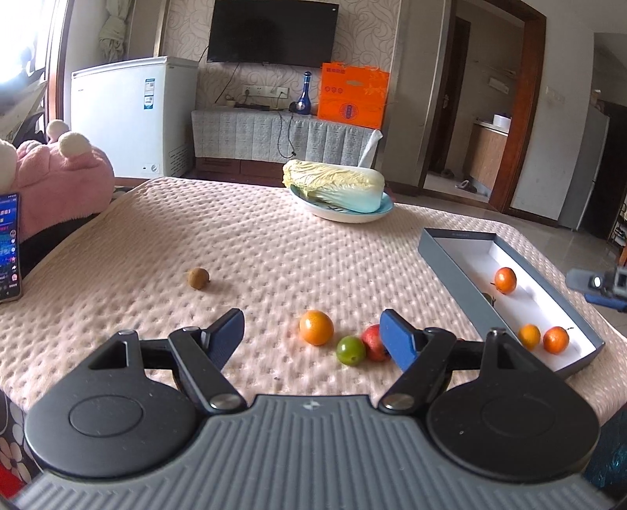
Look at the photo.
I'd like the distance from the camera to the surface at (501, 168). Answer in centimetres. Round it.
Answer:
approximately 239 centimetres
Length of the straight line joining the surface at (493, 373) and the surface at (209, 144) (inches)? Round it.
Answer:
approximately 80 inches
